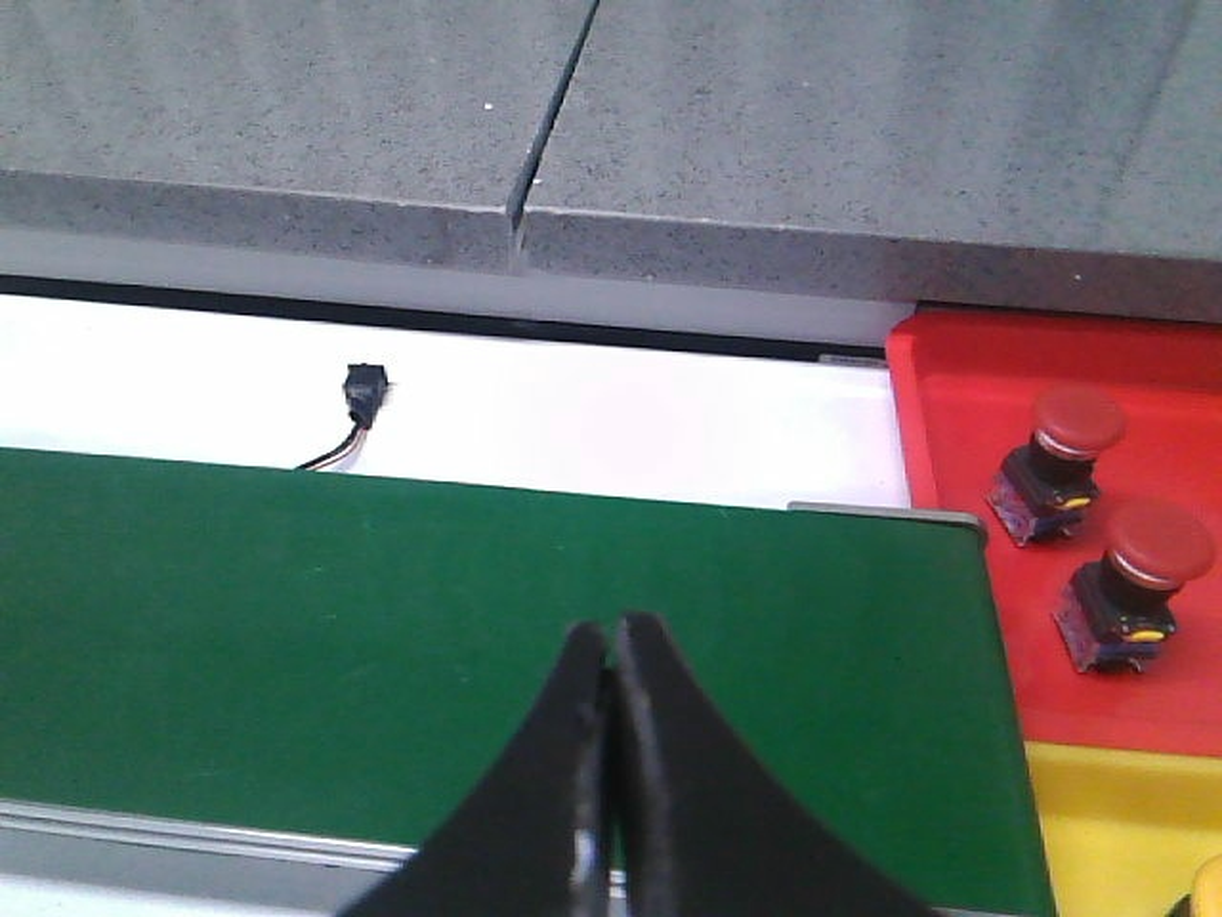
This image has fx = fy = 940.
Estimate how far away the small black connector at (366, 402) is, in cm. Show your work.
Actual size ~ 3.6 cm
Endpoints: (366, 365), (366, 428)
Apparent size = 428 - 365 = 63 px
Distance = focal length * actual size / apparent size = 940 * 3.6 / 63 = 53.7 cm
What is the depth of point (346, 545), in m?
0.372
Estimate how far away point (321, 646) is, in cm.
34.1
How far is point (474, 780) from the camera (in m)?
0.307
